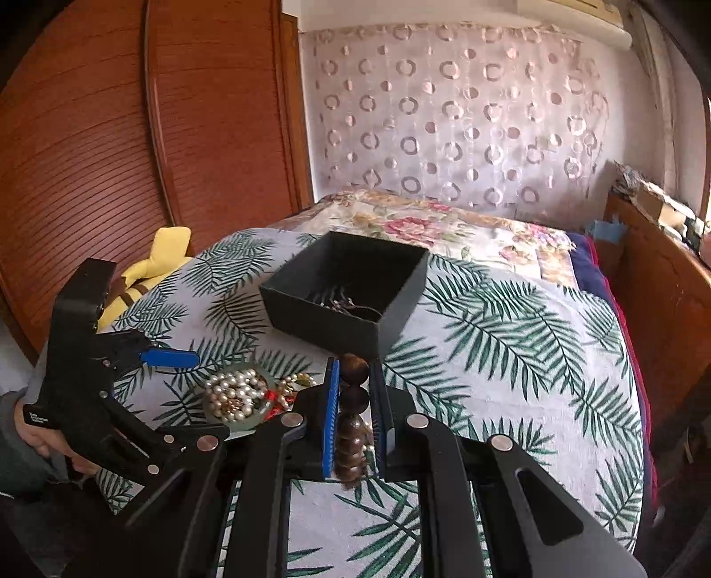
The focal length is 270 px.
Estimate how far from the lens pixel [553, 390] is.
approx. 18.6 centimeters
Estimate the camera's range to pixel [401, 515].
approx. 13.3 centimeters
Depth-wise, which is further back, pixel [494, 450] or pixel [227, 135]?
pixel [227, 135]
